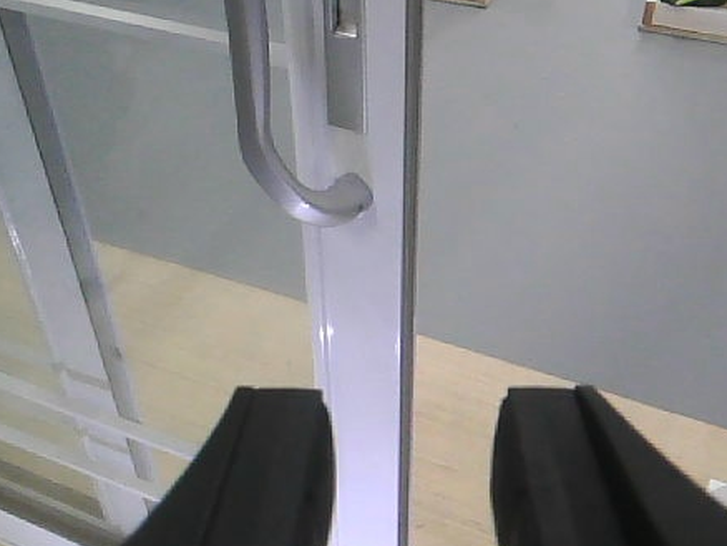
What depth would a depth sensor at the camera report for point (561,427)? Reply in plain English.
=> 0.10 m from the camera.
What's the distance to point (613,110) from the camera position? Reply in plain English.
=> Point (613,110) sits about 2.12 m away.
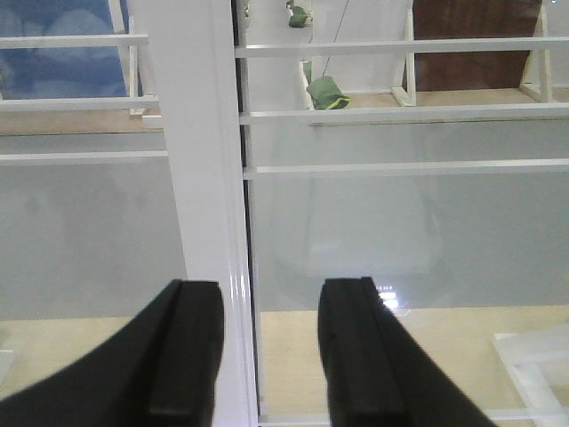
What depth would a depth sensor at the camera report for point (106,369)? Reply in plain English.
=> 0.07 m from the camera.
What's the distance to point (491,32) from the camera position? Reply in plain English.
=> Point (491,32) sits about 0.41 m away.
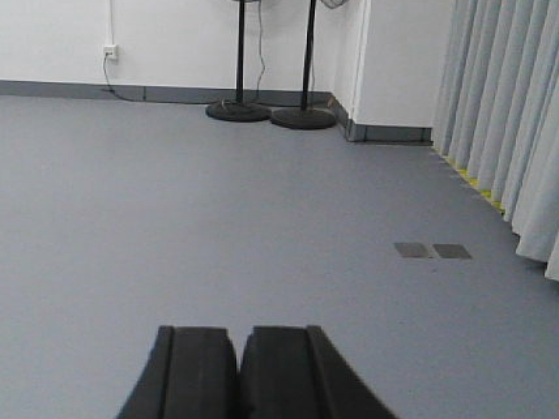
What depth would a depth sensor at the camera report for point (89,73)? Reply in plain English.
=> 3.88 m from the camera.
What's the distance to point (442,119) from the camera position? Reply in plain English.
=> Point (442,119) sits about 3.20 m away.
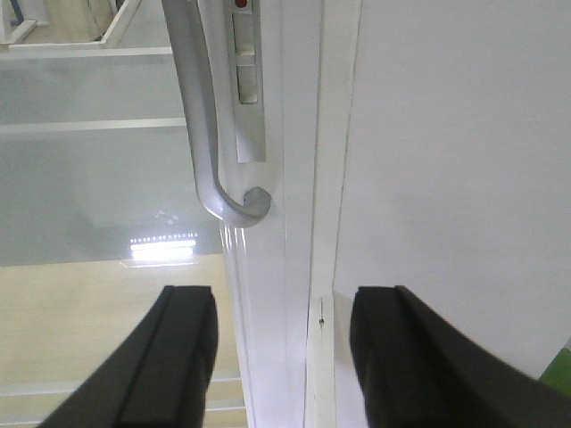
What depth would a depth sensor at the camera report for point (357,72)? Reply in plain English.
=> 0.38 m from the camera.
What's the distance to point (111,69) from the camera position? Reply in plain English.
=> Point (111,69) sits about 0.36 m away.
